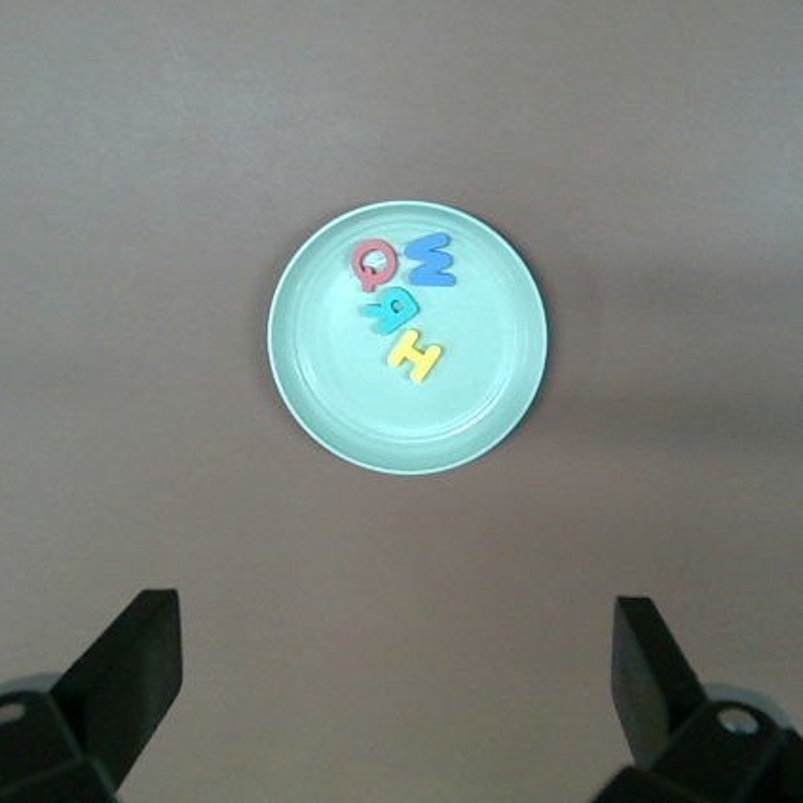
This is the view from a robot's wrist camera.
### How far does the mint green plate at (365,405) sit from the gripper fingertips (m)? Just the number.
0.399

